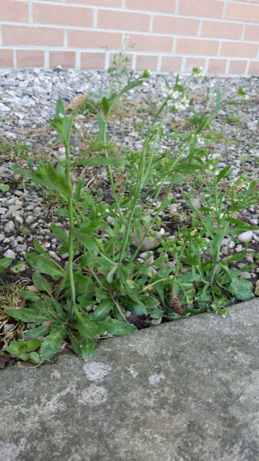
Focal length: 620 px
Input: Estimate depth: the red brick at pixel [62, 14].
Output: 1.91 meters
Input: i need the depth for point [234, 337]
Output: 1.03 meters
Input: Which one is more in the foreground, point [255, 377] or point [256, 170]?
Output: point [255, 377]
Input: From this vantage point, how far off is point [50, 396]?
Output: 0.91 meters
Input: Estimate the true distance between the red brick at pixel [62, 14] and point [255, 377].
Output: 1.37 meters
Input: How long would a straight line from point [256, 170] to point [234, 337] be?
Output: 0.66 meters
